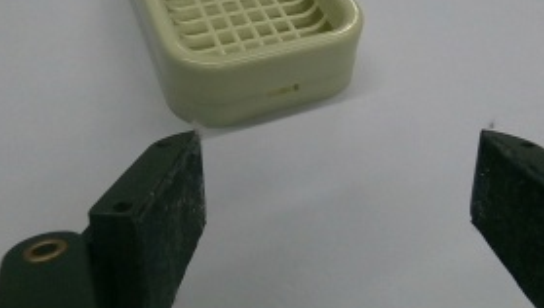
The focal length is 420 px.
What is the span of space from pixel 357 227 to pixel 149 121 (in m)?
0.092

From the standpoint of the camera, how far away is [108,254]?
0.070m

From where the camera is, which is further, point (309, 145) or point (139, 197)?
point (309, 145)

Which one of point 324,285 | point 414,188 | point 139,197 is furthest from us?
point 414,188

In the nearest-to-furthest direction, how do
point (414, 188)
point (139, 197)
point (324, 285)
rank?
point (139, 197) < point (324, 285) < point (414, 188)

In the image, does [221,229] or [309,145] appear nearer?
[221,229]

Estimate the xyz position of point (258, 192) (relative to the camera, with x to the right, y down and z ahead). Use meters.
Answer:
(-0.005, 0.014, 0.159)

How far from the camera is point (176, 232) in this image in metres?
0.085

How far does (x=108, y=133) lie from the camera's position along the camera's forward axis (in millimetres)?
168

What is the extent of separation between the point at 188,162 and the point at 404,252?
0.093 meters

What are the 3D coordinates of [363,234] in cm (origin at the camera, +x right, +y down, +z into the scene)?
(3.3, 2.9, 15.2)

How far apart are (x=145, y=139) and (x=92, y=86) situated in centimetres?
3.6

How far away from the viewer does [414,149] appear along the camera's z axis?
0.577ft

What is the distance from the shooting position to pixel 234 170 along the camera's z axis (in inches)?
6.43

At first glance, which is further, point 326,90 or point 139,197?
point 326,90

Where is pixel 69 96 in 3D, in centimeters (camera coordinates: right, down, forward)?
(-8.3, -2.4, 17.7)

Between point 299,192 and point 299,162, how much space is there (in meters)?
0.013

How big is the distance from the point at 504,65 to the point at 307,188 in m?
0.132

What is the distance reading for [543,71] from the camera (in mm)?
211

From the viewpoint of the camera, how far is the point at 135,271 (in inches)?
2.79

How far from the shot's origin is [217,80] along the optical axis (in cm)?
15.3

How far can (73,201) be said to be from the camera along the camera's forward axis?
15.1 cm

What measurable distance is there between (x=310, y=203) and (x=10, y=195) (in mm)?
105
